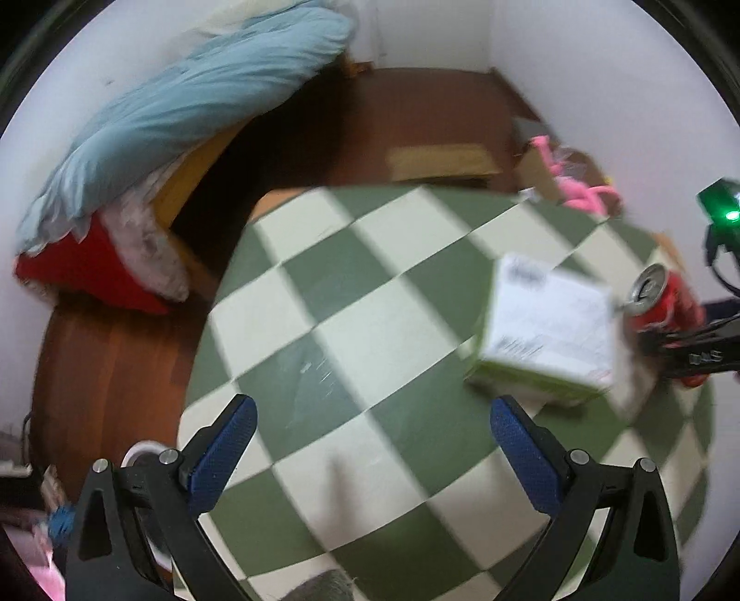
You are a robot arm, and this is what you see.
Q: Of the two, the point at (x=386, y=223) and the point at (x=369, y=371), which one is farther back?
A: the point at (x=386, y=223)
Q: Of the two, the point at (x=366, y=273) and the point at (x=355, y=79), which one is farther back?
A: the point at (x=355, y=79)
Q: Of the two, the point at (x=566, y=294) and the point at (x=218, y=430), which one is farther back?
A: the point at (x=566, y=294)
